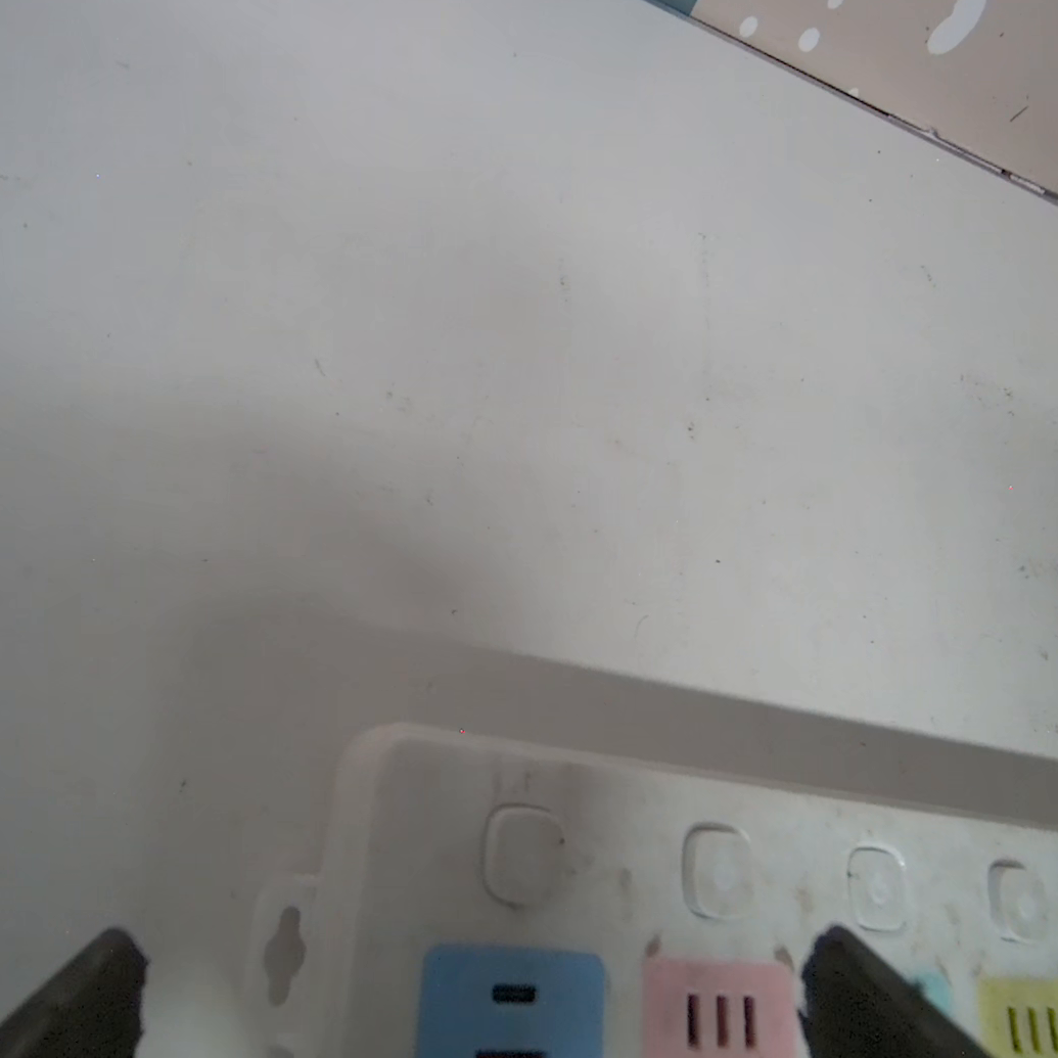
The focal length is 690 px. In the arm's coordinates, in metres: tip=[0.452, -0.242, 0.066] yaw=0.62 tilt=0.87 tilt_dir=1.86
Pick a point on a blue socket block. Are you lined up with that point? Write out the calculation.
Blue socket block: pixel (504, 1003)
Going straight down, the gripper lands at: (412, 943)
Error right in the image ≈ 0.017 m
Error up in the image ≈ -0.009 m
Image right, in the arm's axes = (cos(yaw), sin(yaw)) = (cos(0.62), sin(0.62)) = (0.814, 0.581)
Image up, in the arm's axes = (-sin(yaw), cos(yaw)) = (-0.581, 0.814)
Move = error right · image right + error up · image up = 0.017 · (0.814, 0.581) + (-0.009) · (-0.581, 0.814) = (0.019, 0.003) m
New position = tip + move = (0.452, -0.242) + (0.019, 0.003) = (0.471, -0.239) m
Distance to move = √(0.019² + 0.003²) = 0.019 m
Lined up (within 0.02 m)? 0.019 < 0.02, so yes
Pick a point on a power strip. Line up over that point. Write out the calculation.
Power strip: pixel (565, 918)
Going straight down, the gripper lands at: (412, 943)
Error right in the image ≈ 0.029 m
Error up in the image ≈ 0.003 m
Image right, in the arm's axes = (cos(yaw), sin(yaw)) = (cos(0.62), sin(0.62)) = (0.814, 0.581)
Image up, in the arm's axes = (-sin(yaw), cos(yaw)) = (-0.581, 0.814)
Move = error right · image right + error up · image up = 0.029 · (0.814, 0.581) + 0.003 · (-0.581, 0.814) = (0.022, 0.019) m
New position = tip + move = (0.452, -0.242) + (0.022, 0.019) = (0.474, -0.223) m
Distance to move = √(0.022² + 0.019²) = 0.029 m
Lined up before the move (within 0.02 m)? 0.029 ≥ 0.02, so no
